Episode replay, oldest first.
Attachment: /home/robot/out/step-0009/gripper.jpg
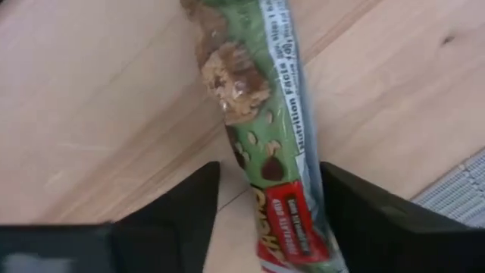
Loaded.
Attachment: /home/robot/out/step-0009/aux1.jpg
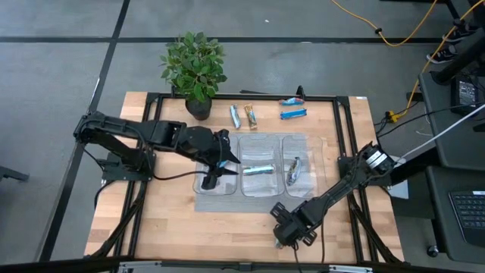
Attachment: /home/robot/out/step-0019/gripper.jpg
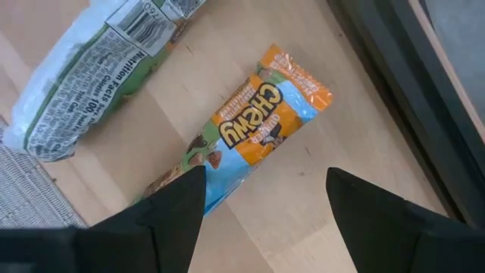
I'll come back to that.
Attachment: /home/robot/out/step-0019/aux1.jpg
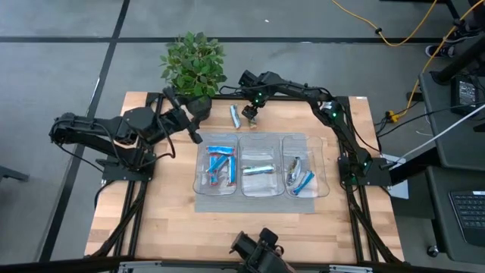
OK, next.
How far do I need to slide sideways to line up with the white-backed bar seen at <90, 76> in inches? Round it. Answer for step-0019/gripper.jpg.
3 inches left, approximately.
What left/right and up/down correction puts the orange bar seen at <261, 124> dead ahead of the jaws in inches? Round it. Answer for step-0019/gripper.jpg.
You'd go 0 inches left and 1 inch up.
